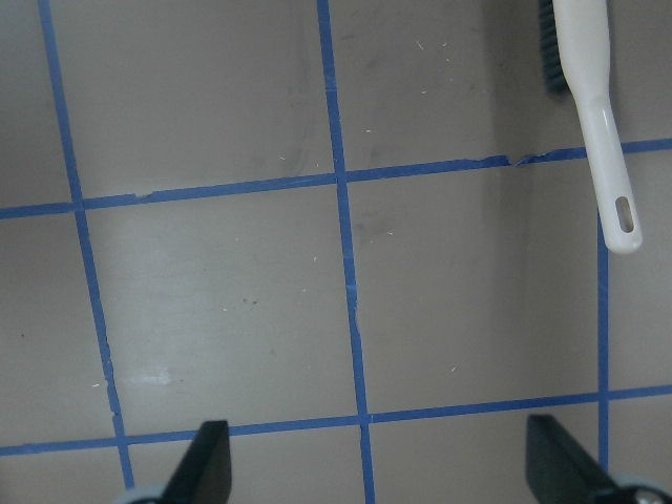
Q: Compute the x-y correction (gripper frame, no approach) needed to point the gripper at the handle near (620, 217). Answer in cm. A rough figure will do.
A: right by 20; up by 6
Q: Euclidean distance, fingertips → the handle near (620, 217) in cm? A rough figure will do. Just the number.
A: 30
